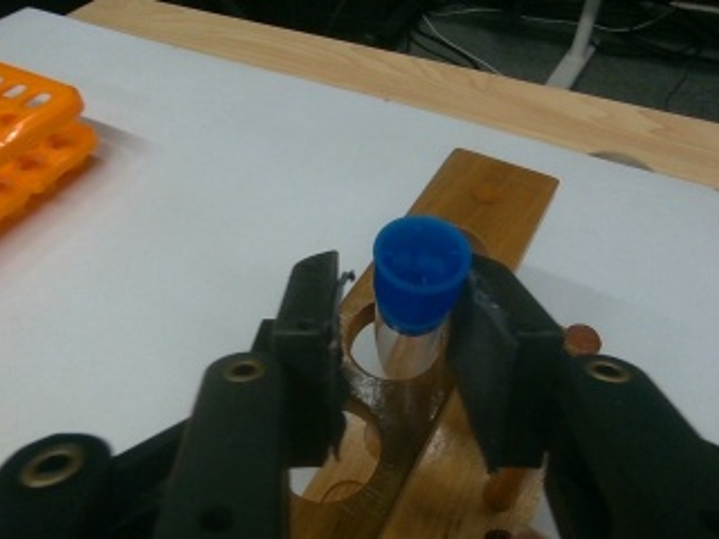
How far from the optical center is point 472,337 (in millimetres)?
84

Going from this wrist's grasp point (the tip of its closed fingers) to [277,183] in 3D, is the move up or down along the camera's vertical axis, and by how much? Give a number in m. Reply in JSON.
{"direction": "up", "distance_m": 0.057}

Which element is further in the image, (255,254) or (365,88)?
(365,88)

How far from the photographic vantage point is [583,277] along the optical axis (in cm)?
23.3

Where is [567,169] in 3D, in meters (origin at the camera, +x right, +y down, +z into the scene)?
(0.119, -0.057, 0.282)

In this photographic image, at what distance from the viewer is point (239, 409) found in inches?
2.45

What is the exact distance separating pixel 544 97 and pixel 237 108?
224 mm

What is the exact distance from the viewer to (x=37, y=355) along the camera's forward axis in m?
0.22

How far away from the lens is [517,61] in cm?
157.9

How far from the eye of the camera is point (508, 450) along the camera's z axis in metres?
0.08

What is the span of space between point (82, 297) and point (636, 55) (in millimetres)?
1798

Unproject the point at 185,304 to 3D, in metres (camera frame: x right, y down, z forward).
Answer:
(-0.084, 0.017, 0.233)

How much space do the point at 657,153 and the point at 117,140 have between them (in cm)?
35.3

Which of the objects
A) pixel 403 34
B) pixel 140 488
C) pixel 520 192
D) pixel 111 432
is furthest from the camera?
pixel 403 34

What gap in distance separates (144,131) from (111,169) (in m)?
0.04

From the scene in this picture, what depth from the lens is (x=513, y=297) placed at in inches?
3.22

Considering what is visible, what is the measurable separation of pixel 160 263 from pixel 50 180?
92mm

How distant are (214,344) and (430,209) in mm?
124

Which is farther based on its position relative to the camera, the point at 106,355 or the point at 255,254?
the point at 255,254

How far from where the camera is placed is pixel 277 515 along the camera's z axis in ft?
0.15

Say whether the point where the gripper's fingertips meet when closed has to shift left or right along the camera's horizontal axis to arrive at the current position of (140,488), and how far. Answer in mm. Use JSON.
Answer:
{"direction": "left", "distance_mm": 35}

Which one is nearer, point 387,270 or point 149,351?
point 387,270

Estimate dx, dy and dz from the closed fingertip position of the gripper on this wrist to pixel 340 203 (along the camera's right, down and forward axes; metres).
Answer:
(-0.017, -0.043, 0.160)

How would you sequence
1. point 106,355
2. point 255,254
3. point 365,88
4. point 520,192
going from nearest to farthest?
point 520,192 → point 106,355 → point 255,254 → point 365,88

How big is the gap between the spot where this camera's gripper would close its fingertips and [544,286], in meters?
0.14

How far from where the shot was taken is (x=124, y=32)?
46.5cm

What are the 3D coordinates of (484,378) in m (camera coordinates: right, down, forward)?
(0.020, 0.018, 0.081)
